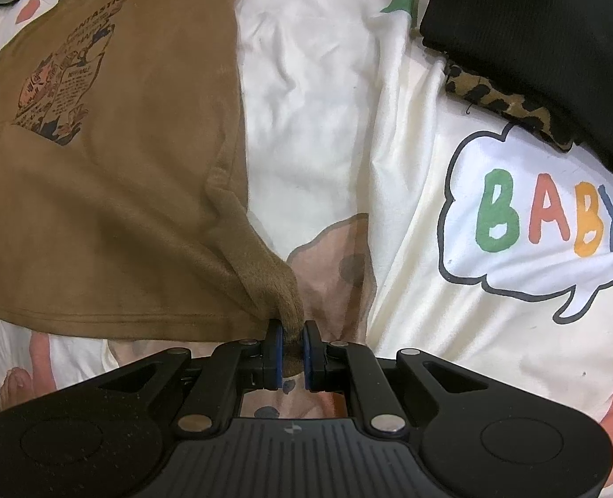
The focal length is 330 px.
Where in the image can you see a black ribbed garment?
[554,39]

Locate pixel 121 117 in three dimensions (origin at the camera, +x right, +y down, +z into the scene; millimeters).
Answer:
(-159, -114, 237)

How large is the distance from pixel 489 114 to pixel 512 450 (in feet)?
0.645

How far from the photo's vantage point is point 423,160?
0.562 ft

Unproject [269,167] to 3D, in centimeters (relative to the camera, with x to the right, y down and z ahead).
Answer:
(-2.3, -5.1, 20.2)

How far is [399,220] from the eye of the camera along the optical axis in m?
0.167

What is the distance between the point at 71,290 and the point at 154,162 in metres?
0.112

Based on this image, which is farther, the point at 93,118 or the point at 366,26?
the point at 93,118

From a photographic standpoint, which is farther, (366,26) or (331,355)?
(366,26)

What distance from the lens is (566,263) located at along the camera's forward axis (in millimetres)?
154

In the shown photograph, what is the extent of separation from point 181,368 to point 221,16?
0.929 ft

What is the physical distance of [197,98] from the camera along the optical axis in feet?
0.722

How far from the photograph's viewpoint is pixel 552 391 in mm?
143

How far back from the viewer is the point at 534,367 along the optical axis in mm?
149

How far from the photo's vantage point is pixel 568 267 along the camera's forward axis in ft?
0.502

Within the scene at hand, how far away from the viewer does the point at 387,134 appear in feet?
0.569

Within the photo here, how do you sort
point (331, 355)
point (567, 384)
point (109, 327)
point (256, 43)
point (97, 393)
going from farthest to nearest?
1. point (256, 43)
2. point (109, 327)
3. point (567, 384)
4. point (331, 355)
5. point (97, 393)

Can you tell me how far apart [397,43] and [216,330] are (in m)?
0.210
